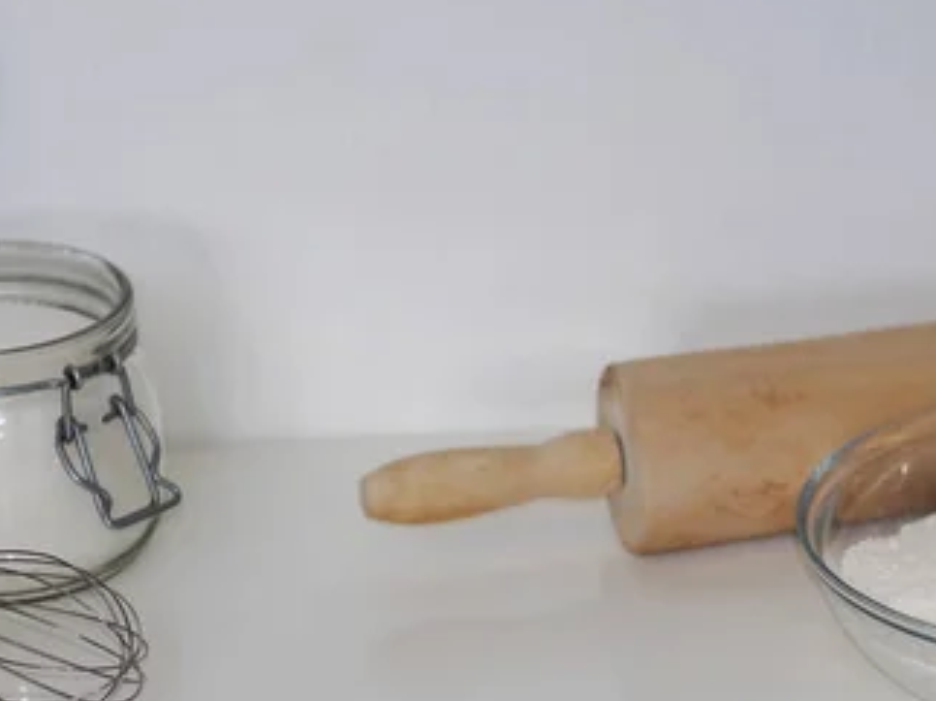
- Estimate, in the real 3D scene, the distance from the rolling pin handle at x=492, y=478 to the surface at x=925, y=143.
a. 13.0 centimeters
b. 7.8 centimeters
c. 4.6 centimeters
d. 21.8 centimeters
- d
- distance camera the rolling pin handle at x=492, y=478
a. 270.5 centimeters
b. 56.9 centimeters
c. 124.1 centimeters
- c
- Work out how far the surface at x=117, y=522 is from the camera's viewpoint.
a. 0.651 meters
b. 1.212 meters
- b
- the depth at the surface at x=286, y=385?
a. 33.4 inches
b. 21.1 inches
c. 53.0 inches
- c
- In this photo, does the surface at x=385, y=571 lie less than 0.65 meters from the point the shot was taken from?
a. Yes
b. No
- b
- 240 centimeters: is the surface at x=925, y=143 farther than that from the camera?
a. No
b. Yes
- a
